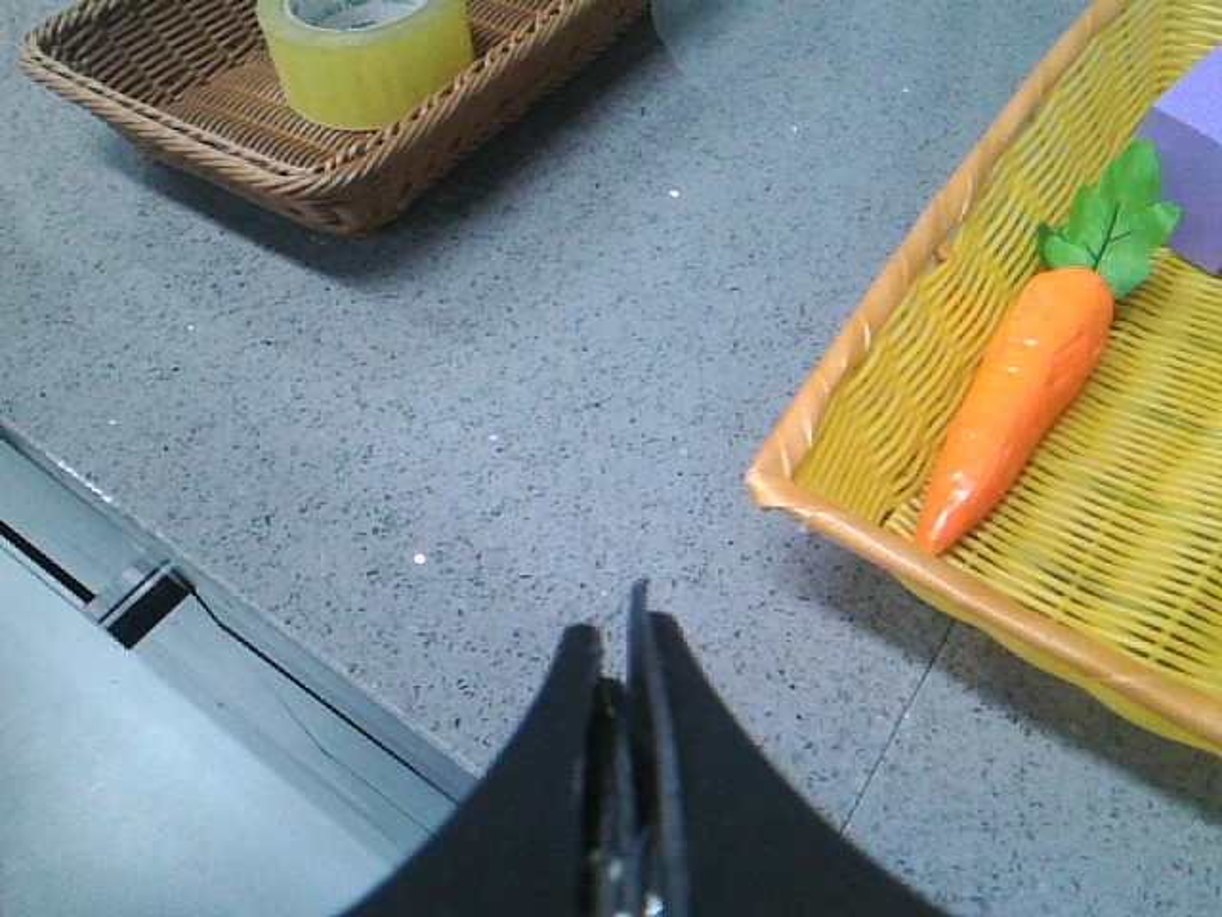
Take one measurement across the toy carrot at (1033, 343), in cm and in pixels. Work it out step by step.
True size ≈ 3.7 cm
Endpoints: (1001, 325), (1090, 376)
Size in the image = sqrt((1090 - 1001)^2 + (376 - 325)^2) = 103 px
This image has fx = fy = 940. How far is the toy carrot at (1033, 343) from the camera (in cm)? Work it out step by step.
Distance = focal length * true size / size in the image = 940 * 3.7 / 103 = 33.8 cm
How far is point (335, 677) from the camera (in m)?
0.334
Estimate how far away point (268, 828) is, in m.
1.032
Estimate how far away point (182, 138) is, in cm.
43.1
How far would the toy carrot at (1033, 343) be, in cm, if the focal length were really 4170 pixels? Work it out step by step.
Distance = focal length * true size / size in the image = 4170 * 3.7 / 103 = 149.8 cm
